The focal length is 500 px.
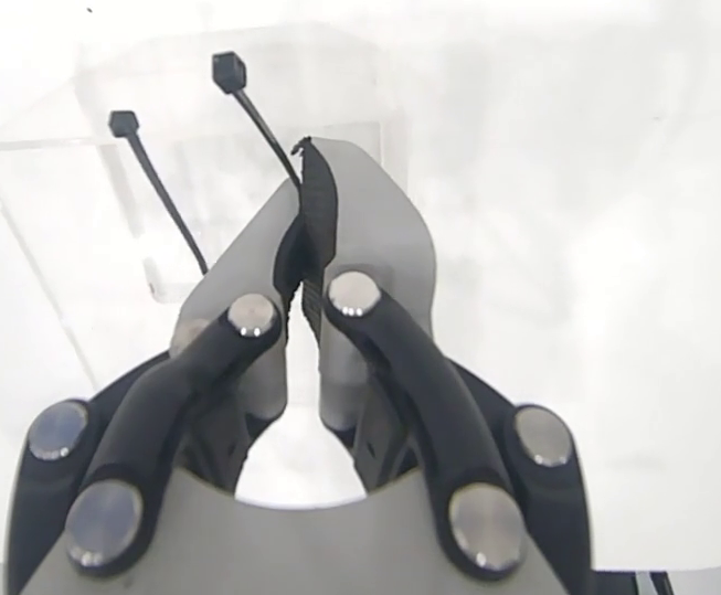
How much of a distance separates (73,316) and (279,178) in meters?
0.108

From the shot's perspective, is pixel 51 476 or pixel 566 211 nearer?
pixel 51 476

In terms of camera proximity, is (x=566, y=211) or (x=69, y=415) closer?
(x=69, y=415)

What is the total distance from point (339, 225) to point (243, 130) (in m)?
0.058

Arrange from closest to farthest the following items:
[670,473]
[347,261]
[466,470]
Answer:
[466,470] < [347,261] < [670,473]

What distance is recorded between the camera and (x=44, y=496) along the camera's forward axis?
0.231ft

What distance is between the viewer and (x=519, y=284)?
0.585 feet

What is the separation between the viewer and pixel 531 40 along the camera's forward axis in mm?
116

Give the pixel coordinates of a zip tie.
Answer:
(258,126)

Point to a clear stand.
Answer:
(63,203)

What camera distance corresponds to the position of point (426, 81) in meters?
0.125

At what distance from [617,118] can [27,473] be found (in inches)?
5.94

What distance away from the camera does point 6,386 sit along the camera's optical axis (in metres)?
0.228

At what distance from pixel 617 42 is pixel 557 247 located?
69 millimetres

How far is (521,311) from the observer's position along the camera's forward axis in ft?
0.617

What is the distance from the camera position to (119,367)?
0.218 meters

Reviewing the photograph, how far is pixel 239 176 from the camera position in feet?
0.483

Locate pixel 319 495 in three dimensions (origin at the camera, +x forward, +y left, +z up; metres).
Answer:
(0.288, 0.022, -0.096)

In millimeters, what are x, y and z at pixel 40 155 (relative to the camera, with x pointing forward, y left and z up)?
(141, 99, 44)
